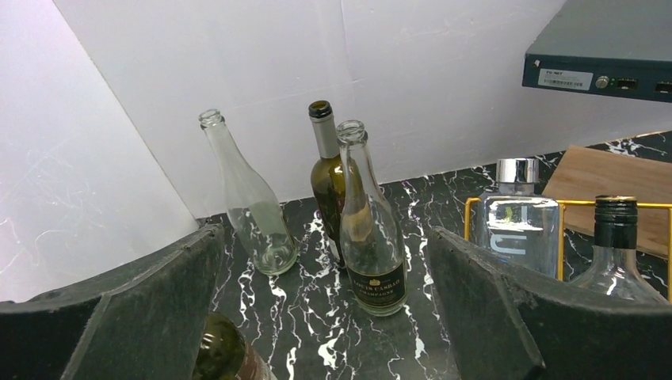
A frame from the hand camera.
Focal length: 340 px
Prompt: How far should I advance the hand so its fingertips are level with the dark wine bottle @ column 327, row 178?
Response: Something like 22.2 cm.

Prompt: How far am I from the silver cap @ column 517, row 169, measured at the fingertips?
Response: 22.5 cm from the fingertips.

